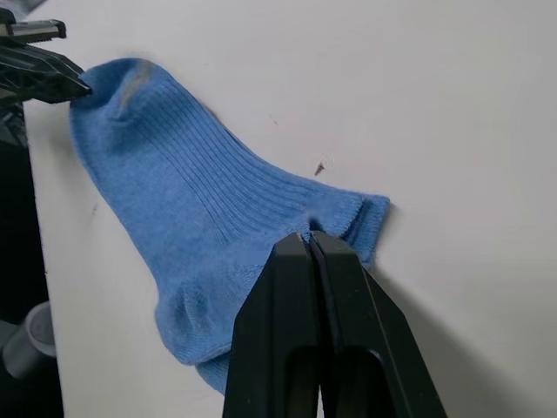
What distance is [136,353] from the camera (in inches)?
6.04

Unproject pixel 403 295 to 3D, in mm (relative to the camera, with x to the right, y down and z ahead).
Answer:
(43, 30, 117)

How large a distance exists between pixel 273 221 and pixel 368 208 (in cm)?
3.9

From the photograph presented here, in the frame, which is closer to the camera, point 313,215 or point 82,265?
point 313,215

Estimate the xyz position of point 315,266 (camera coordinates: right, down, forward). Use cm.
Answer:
(0.8, 1.3, 7.7)

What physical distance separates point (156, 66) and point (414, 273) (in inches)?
8.06

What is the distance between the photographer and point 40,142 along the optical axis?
1.000ft

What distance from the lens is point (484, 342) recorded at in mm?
103

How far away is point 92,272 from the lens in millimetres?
194

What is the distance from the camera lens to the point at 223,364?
0.123 m

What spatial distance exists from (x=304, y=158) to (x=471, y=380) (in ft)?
0.361

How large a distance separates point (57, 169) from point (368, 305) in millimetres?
287

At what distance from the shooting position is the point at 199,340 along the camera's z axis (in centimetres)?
12.9

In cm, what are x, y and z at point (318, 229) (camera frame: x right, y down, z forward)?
(1.5, 0.8, 12.5)

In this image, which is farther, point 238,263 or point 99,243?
point 99,243

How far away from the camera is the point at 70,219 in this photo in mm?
230

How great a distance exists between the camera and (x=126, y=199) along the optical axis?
0.196 m

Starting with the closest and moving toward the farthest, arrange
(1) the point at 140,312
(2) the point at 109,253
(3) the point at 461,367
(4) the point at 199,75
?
1. (3) the point at 461,367
2. (1) the point at 140,312
3. (2) the point at 109,253
4. (4) the point at 199,75

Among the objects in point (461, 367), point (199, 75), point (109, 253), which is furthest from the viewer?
point (199, 75)

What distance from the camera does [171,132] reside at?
7.98 inches

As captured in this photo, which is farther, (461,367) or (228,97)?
(228,97)

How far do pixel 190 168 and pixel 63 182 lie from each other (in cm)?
13.5

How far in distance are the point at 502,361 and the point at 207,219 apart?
124 millimetres
